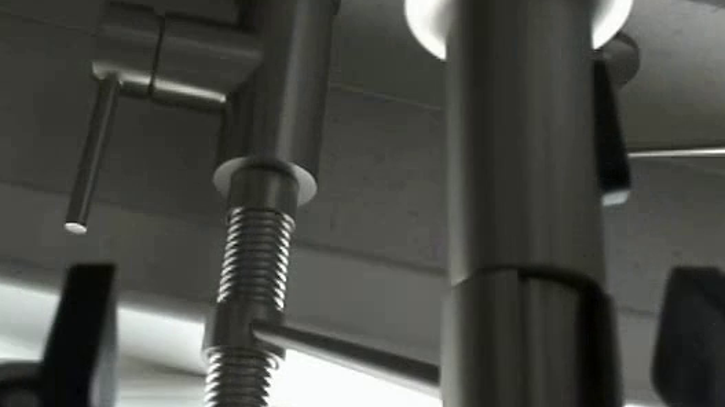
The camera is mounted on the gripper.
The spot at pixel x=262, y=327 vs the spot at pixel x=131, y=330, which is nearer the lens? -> Going with the spot at pixel x=262, y=327.
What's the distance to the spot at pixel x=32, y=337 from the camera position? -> The spot at pixel x=32, y=337 sits about 48.4 centimeters away.
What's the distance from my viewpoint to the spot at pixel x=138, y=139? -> I'd estimate 52.3 centimeters.
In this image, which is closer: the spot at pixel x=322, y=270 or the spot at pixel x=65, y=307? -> Closer: the spot at pixel x=65, y=307
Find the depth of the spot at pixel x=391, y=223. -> The depth is 54.8 centimeters.
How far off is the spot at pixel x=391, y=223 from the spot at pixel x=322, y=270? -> Just about 4.8 centimeters.
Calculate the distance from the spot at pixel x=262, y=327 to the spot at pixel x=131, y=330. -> Straight line: 10.3 centimeters.
